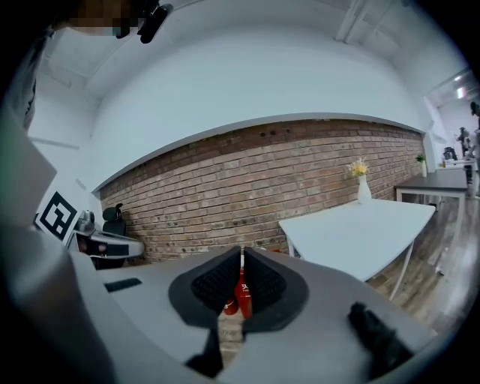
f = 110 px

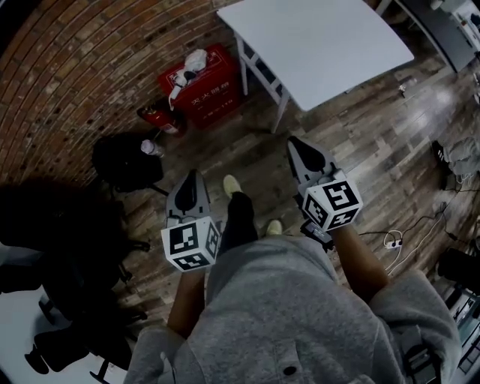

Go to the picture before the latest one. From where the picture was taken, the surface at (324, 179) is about 72.6 cm away.
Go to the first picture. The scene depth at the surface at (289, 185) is 75.4 cm.
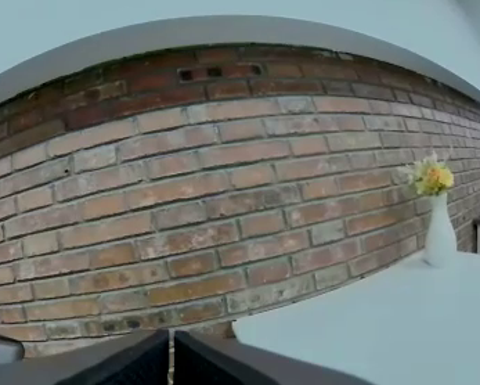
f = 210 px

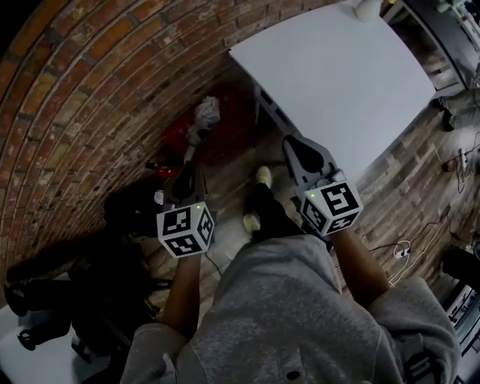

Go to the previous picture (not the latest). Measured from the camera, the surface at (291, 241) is 53.3 cm away.
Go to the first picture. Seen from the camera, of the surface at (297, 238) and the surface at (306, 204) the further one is the surface at (306, 204).
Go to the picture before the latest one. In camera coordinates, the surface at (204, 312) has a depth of 44.3 cm.
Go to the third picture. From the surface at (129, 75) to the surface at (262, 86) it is 35.1 cm.
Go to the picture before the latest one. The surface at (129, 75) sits 47.4 cm from the camera.
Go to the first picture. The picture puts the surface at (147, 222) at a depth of 89.3 cm.
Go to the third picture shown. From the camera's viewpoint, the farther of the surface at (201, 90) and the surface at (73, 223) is the surface at (201, 90).
